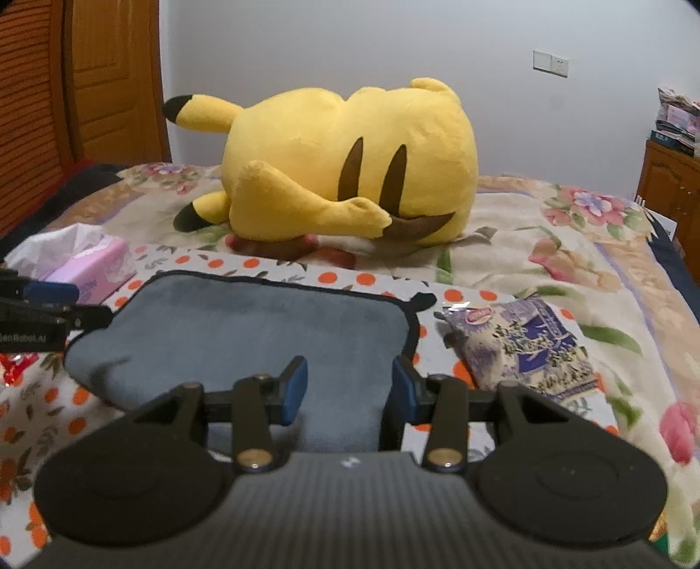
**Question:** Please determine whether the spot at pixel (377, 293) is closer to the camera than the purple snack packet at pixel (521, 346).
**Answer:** no

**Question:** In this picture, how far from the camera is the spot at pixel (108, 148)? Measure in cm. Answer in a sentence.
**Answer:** In camera coordinates, the spot at pixel (108, 148) has a depth of 116.3 cm.

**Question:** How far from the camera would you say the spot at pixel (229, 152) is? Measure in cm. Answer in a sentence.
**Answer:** The spot at pixel (229, 152) has a depth from the camera of 42.7 cm.

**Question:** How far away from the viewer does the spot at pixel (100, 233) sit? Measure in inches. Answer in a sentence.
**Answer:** Seen from the camera, the spot at pixel (100, 233) lies at a depth of 12.8 in.

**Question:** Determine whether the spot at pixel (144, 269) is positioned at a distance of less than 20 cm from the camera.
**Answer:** no

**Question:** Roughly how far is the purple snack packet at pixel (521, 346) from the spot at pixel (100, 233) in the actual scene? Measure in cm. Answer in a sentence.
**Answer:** The spot at pixel (100, 233) lies at a distance from the purple snack packet at pixel (521, 346) of about 48.8 cm.

